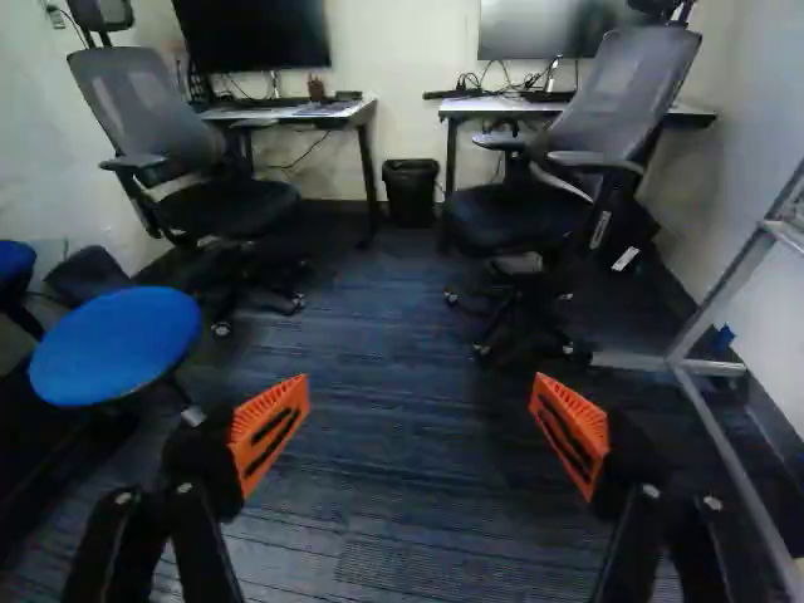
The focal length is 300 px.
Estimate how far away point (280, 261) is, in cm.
178.1
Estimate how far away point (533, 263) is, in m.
1.08
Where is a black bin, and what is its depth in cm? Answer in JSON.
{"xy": [408, 179], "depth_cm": 188.7}
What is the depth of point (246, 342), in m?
1.34
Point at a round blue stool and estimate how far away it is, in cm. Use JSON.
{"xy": [123, 342], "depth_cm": 60.9}
